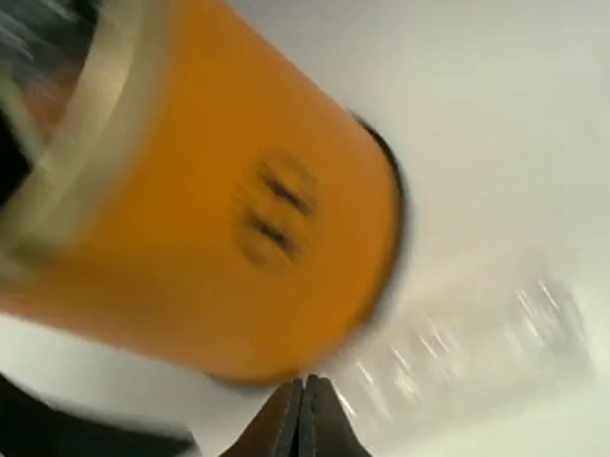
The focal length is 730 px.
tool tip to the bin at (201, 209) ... 234 mm
